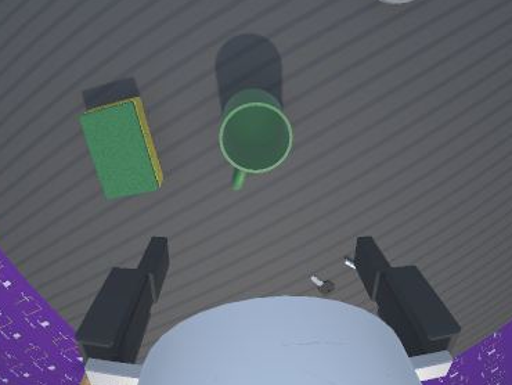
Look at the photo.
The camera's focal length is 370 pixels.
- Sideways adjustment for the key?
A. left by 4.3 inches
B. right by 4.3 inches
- B.
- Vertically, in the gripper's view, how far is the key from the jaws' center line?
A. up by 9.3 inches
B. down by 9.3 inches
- B.
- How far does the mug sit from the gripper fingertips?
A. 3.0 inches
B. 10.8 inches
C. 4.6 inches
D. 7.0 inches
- B.
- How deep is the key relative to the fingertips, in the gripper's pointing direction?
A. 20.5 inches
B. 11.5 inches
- B.
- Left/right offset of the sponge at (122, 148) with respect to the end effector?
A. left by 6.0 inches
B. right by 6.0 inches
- A.
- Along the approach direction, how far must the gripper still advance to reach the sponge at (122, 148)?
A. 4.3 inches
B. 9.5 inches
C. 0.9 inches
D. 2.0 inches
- B.
